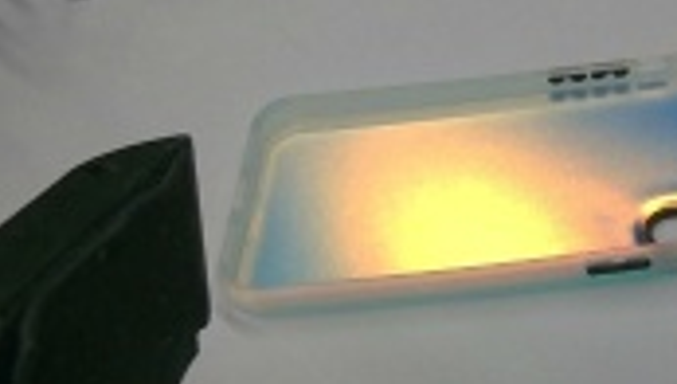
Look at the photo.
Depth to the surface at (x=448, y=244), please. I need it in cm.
23.0 cm
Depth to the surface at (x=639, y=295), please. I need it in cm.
20.4 cm
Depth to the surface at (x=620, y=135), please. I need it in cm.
23.8 cm
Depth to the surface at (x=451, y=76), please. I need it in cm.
27.4 cm
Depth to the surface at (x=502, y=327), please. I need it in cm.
21.0 cm
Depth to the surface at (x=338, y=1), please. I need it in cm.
31.5 cm
